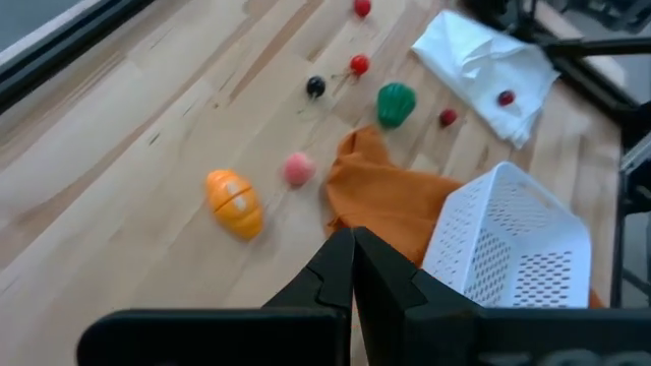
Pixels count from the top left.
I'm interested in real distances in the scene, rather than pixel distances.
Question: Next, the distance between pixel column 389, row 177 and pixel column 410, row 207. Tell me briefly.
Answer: approx 4.5 centimetres

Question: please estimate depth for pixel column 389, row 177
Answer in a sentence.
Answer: It's about 38.3 centimetres away.

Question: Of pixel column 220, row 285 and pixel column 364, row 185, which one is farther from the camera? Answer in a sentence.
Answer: My answer is pixel column 364, row 185.

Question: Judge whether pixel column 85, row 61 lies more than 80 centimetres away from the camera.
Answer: No

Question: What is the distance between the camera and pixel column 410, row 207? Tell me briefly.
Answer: 38.9 centimetres, roughly.

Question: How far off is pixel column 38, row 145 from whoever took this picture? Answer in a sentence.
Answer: It's about 28.5 centimetres away.

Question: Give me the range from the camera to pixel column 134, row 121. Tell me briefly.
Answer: Depth: 32.1 centimetres.

